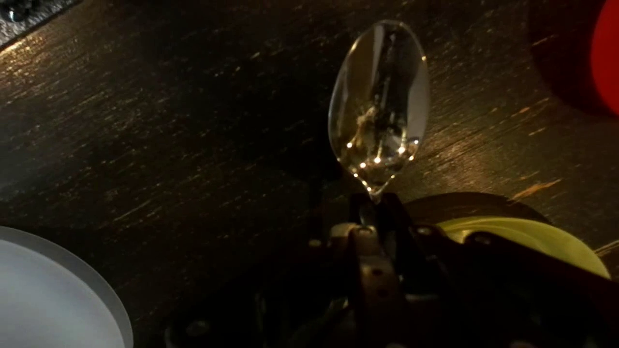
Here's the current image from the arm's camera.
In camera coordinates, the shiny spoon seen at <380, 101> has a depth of 14.8 centimeters.
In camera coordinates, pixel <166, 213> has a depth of 21.3 centimeters.
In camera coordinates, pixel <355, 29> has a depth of 18.3 centimeters.
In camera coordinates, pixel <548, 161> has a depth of 21.1 centimeters.
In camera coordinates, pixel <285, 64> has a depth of 18.7 centimeters.
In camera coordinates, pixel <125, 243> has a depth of 21.8 centimeters.
